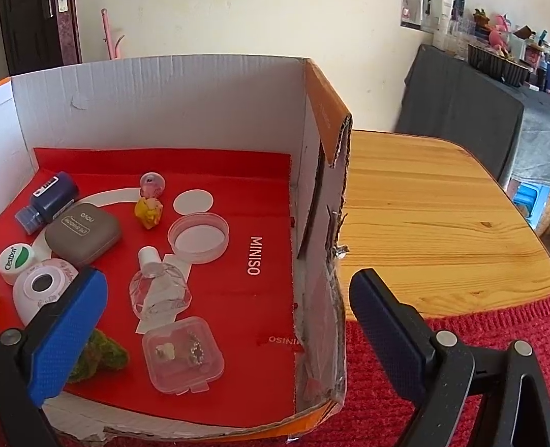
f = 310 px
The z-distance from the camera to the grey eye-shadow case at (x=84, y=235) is 177 millimeters.
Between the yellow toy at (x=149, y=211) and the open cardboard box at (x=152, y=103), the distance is 92 millimeters.
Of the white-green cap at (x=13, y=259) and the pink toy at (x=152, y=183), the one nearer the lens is the white-green cap.
